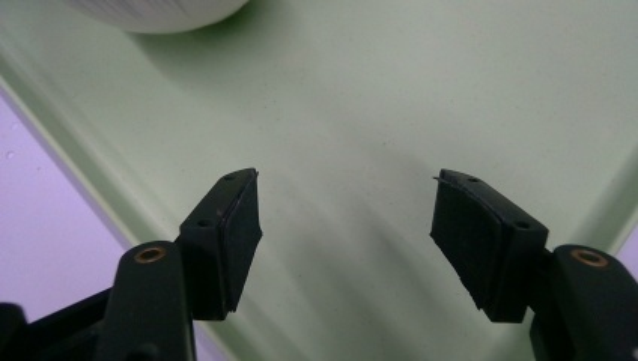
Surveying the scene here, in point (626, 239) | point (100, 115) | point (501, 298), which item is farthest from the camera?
point (100, 115)

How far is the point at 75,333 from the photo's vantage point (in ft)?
0.20

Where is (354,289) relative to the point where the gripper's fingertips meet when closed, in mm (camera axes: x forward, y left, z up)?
(15, -5, -36)

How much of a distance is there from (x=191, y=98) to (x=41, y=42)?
8.9 centimetres

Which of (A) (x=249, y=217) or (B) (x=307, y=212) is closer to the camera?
(A) (x=249, y=217)

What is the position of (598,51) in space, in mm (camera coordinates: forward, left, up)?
(159, -137, 63)

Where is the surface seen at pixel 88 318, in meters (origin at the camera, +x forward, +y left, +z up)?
(0.062, 0.044, -0.026)

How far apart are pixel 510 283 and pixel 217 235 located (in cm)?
6.6

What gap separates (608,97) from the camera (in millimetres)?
151

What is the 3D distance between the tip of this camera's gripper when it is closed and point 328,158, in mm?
36

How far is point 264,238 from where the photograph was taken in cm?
13.4

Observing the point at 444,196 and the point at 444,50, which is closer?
the point at 444,196

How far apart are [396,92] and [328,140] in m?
0.04

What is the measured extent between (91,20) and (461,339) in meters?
0.23

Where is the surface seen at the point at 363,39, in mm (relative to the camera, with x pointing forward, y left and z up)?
(164, -23, 70)

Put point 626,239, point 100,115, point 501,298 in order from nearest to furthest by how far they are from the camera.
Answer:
point 501,298
point 626,239
point 100,115

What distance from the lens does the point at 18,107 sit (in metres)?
0.15

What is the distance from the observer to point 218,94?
0.511 ft

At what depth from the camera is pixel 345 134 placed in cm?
14.8

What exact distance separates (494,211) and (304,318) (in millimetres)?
81

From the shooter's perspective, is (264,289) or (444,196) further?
(264,289)

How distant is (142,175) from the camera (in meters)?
0.14

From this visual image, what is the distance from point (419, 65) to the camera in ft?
0.52

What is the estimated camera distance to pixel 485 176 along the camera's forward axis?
14.0cm

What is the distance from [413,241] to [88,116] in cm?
15.8

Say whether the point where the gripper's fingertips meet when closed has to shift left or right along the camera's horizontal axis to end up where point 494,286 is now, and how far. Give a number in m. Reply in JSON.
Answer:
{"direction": "right", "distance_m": 0.033}

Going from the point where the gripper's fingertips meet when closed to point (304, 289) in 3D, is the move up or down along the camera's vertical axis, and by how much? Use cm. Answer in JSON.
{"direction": "down", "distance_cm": 3.6}
